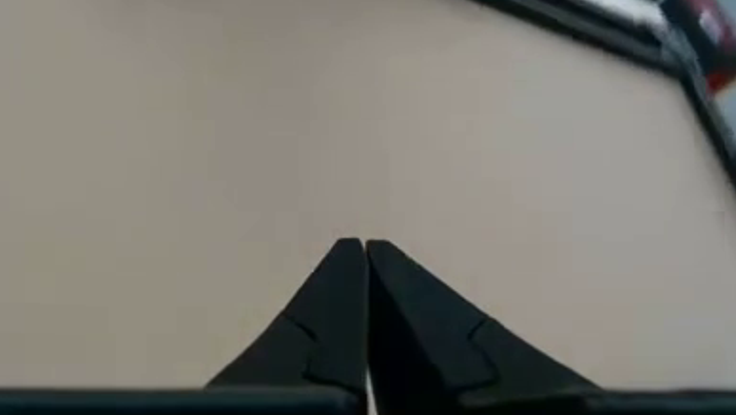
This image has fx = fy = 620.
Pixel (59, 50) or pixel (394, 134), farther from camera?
Pixel (394, 134)
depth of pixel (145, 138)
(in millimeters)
Approx. 366 mm
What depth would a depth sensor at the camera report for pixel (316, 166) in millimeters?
Approx. 418 mm
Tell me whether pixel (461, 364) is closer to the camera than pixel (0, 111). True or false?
True
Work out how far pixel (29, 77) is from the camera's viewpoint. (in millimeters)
Approx. 352 mm
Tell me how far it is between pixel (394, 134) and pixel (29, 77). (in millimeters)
Approx. 259 mm
